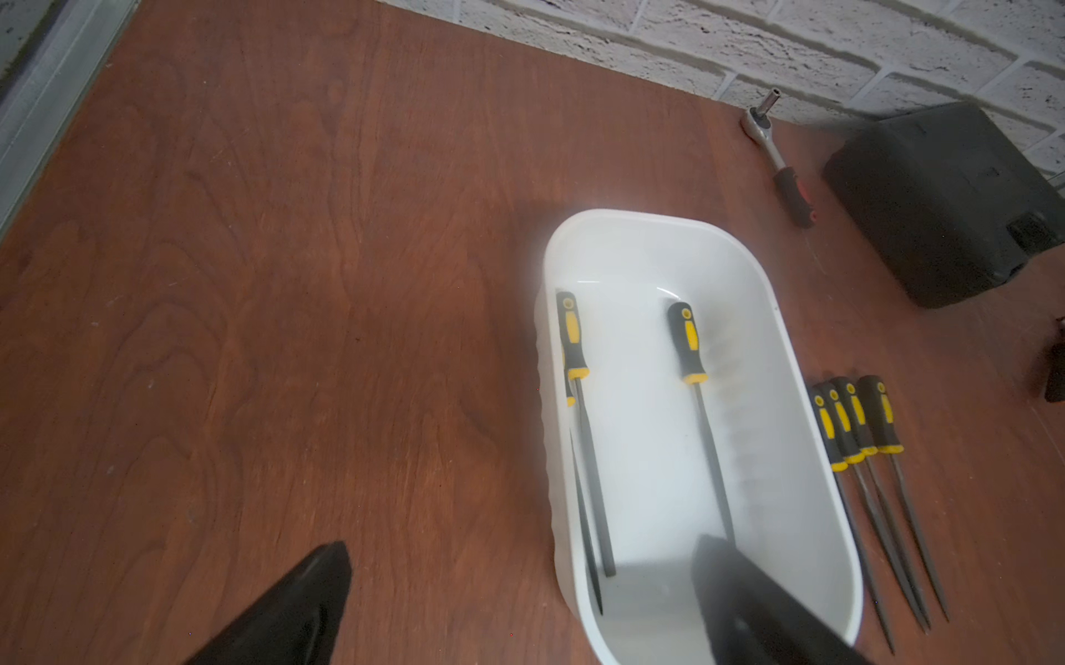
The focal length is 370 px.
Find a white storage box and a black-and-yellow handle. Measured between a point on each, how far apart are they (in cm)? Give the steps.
White storage box: pixel (634, 261), depth ≈ 30.4 cm
Black-and-yellow handle: pixel (678, 315), depth ≈ 29.8 cm
Difference across the image ≈ 5.3 cm
Depth difference = 30.4 - 29.8 = 0.6 cm
Total distance = √(difference across the image² + depth difference²) = √(5.3² + 0.6²) = 5.3 cm
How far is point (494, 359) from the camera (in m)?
0.260
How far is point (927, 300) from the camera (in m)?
0.391
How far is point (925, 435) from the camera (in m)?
0.334
